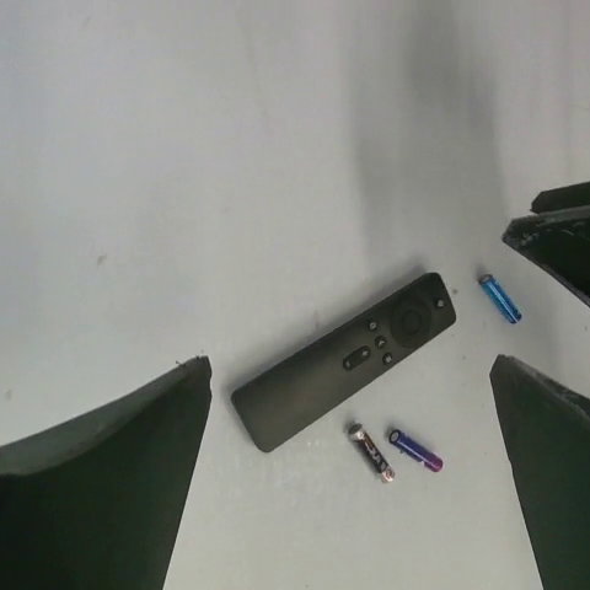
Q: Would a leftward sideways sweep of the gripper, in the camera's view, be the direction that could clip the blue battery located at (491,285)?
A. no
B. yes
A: A. no
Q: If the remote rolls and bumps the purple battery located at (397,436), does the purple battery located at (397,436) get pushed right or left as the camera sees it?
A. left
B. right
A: B. right
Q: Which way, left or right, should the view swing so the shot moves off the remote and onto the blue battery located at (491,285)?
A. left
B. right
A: B. right
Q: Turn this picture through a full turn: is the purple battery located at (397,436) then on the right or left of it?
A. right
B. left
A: A. right
